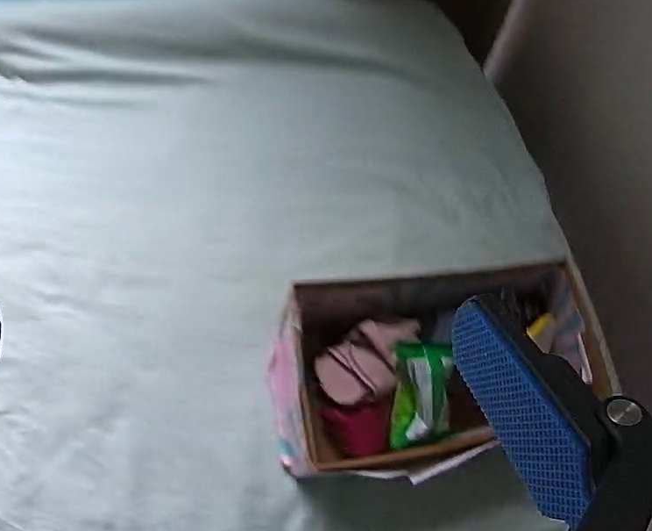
3D distance between the point at 563,224 and the point at 162,267 ... 73 centimetres
3D distance between the point at 301,462 and the point at 313,161 ... 41 centimetres
3D distance between the point at 330,299 and the point at 529,198 ... 42 centimetres
depth of the point at 330,299 ... 52 centimetres
